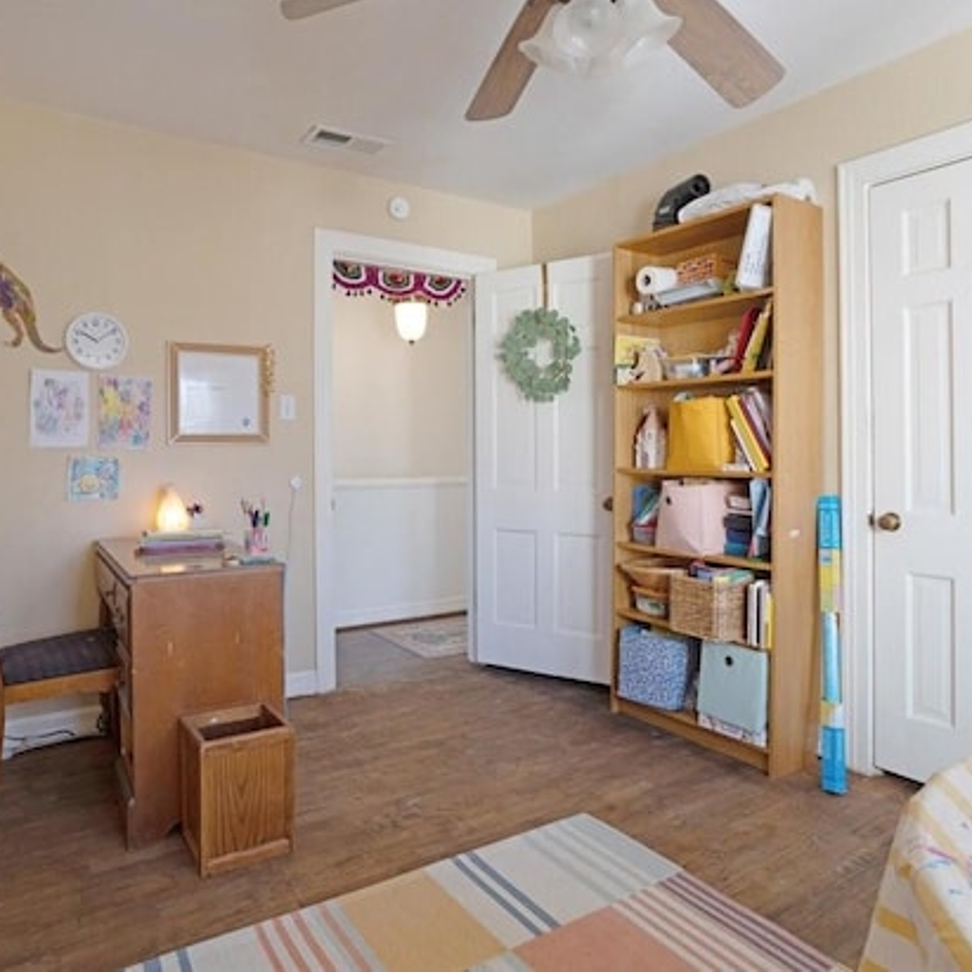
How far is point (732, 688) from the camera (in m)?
2.691
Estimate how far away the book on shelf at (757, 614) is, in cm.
263.3
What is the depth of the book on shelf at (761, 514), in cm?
268.8
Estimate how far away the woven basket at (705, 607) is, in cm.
270.9
